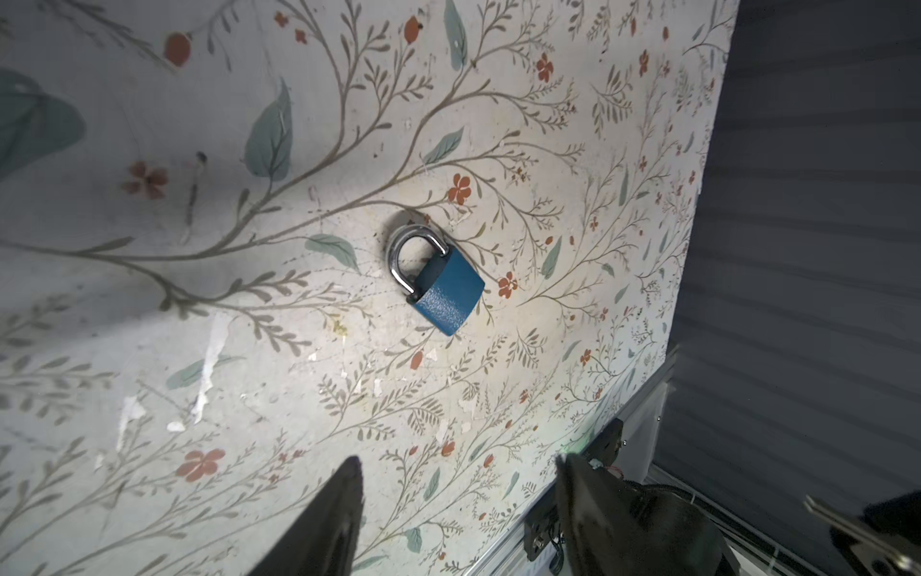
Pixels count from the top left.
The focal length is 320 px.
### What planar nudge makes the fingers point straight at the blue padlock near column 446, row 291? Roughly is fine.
Move 1 cm left and 1 cm up.

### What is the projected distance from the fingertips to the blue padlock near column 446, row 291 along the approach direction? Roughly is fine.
Around 9 cm forward.

